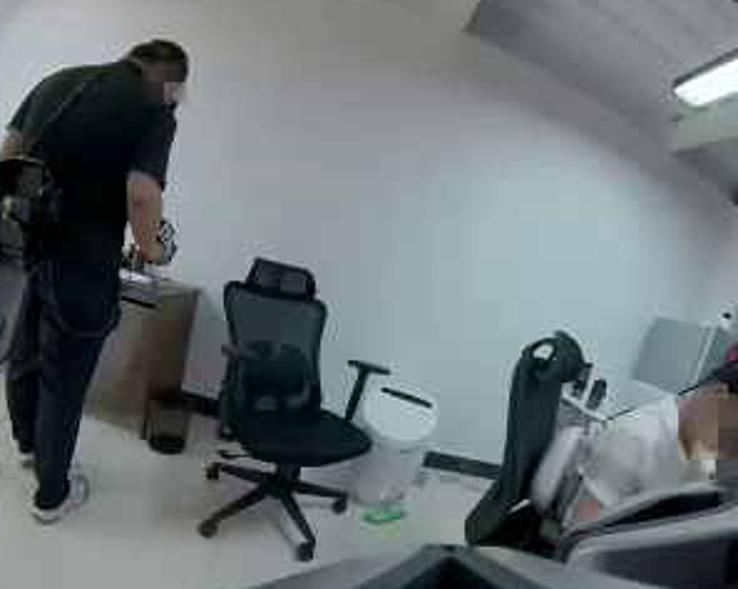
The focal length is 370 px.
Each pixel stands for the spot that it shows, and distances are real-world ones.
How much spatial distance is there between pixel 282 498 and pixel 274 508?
0.542 ft

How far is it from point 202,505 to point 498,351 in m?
1.82

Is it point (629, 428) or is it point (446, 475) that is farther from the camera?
point (446, 475)

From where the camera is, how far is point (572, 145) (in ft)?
7.19

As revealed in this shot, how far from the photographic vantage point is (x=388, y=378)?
2.20m

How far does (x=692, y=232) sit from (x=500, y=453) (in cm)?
226.1

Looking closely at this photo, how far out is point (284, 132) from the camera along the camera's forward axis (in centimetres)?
212.6

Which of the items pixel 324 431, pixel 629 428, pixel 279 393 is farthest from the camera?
pixel 279 393

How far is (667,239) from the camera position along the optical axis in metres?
2.25

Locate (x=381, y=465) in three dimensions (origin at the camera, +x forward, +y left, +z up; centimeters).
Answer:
(162.6, -3.9, -79.1)

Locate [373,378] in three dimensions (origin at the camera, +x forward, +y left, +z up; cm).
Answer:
(218.1, -2.2, -49.4)

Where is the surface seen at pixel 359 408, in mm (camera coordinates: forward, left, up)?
(1825, 60, -566)

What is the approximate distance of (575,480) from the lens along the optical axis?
833 millimetres

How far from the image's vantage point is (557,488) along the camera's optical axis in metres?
0.88

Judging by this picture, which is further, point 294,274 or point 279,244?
point 279,244

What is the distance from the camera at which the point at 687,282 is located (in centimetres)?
226.9

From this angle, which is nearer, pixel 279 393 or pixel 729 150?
pixel 279 393

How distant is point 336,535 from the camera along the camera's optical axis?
55.21 inches

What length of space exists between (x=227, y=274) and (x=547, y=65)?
2345 millimetres

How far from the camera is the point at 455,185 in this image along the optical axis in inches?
85.54

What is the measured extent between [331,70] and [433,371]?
1875mm

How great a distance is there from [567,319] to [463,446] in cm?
109.9

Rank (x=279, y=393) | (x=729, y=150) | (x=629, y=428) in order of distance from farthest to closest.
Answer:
(x=729, y=150) → (x=279, y=393) → (x=629, y=428)
